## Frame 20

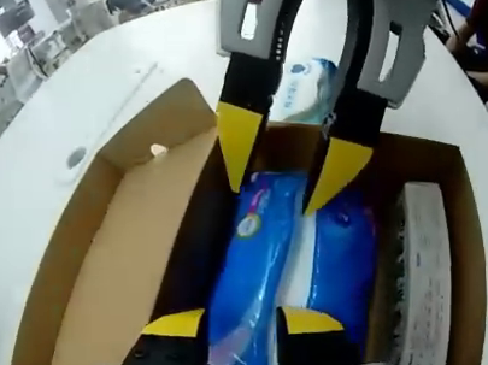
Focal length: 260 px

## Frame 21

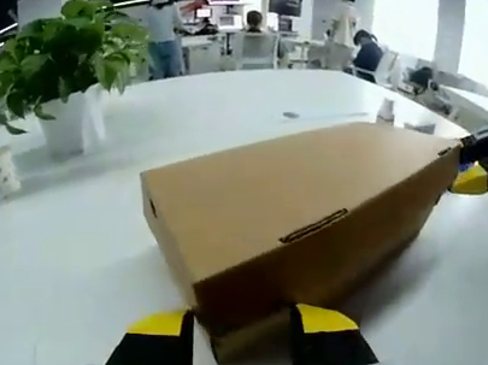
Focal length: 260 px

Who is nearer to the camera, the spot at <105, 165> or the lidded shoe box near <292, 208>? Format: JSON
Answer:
{"estimate": "lidded shoe box near <292, 208>"}
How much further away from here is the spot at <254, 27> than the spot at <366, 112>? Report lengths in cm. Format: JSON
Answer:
{"estimate_cm": 174.2}
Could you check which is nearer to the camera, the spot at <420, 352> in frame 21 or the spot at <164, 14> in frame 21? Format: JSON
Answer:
{"estimate": "spot at <420, 352> in frame 21"}
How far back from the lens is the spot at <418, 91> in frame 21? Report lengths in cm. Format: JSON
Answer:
{"estimate_cm": 364.7}
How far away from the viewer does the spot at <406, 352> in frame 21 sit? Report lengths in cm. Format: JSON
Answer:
{"estimate_cm": 15.7}
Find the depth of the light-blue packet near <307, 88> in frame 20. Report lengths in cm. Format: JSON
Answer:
{"estimate_cm": 19.7}
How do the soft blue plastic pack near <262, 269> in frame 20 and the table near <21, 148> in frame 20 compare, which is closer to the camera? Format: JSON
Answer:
{"estimate": "soft blue plastic pack"}
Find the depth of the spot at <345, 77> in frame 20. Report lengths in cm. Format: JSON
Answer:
{"estimate_cm": 9.1}
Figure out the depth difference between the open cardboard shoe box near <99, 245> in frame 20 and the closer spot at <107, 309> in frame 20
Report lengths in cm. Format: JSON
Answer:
{"estimate_cm": 6.5}
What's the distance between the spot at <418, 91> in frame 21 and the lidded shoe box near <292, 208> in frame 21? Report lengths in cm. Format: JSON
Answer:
{"estimate_cm": 502.4}
